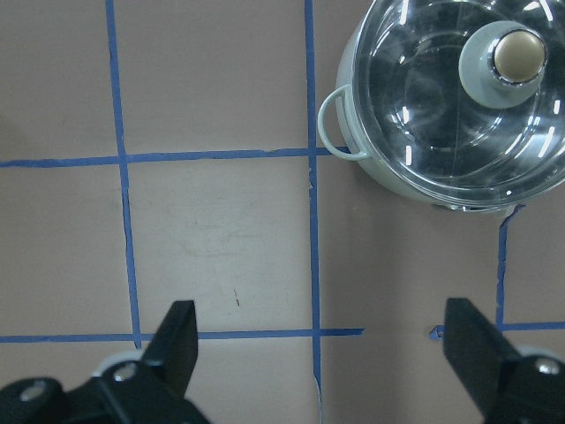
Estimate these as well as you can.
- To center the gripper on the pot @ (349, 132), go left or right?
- With respect to the fingers, the pot @ (349, 132) is located on the right.
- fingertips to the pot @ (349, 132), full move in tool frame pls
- The fingertips will meet the pot @ (349, 132) after a gripper-frame move of 4.2 cm right, 6.2 cm up and 27.6 cm forward.
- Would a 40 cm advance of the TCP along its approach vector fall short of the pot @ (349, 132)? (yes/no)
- no
